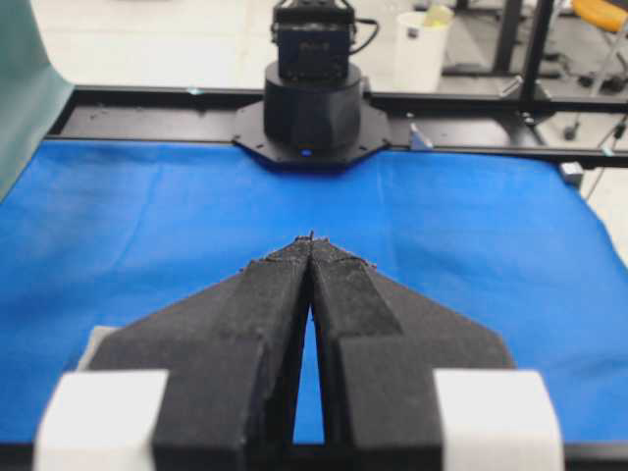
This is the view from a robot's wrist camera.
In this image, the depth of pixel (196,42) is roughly 333 centimeters.
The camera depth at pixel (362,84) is 86 centimeters.
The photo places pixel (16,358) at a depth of 9 centimeters.
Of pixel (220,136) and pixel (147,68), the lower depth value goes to pixel (220,136).
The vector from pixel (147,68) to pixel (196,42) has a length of 44 centimeters.
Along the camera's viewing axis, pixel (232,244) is 63 centimeters out.
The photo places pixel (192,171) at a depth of 76 centimeters.
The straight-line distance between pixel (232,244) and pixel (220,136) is 24 centimeters.
